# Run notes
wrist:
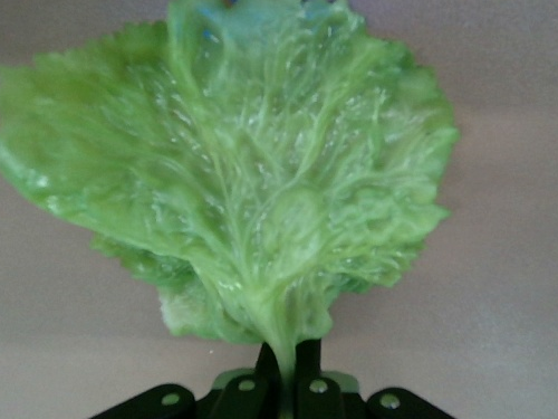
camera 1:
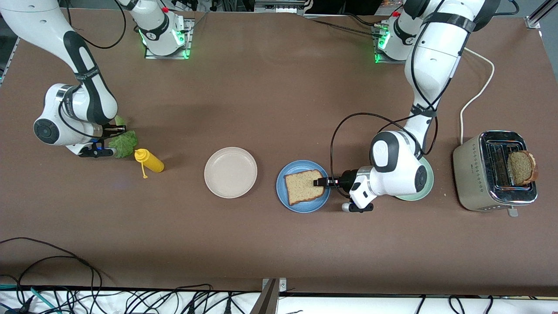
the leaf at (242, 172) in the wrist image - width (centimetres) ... 10.2
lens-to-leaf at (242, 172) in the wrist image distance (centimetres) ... 10.3
